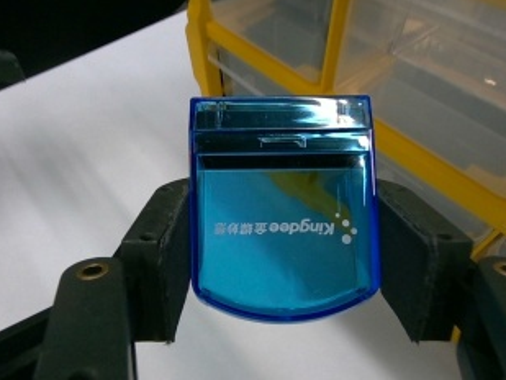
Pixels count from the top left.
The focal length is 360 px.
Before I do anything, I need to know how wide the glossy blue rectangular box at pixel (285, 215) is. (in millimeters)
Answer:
46 millimeters
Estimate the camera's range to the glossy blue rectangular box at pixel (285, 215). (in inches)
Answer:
3.4 inches
